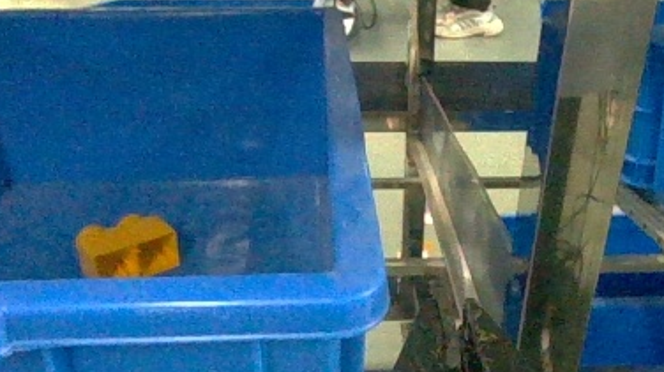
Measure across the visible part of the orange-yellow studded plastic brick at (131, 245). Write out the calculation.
True size ≈ 7.4 cm
Opposite edges: (76, 245), (181, 245)
Apparent size = 181 - 76 = 105 px
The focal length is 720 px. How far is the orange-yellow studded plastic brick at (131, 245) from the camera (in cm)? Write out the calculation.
Distance = focal length · true size / apparent size = 720 · 7.4 / 105 = 50.7 cm
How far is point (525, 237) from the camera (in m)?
0.381
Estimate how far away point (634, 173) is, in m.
0.727
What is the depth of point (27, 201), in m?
0.659
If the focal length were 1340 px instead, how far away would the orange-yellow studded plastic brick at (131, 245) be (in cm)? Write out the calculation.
Distance = focal length · true size / apparent size = 1340 · 7.4 / 105 = 94.4 cm
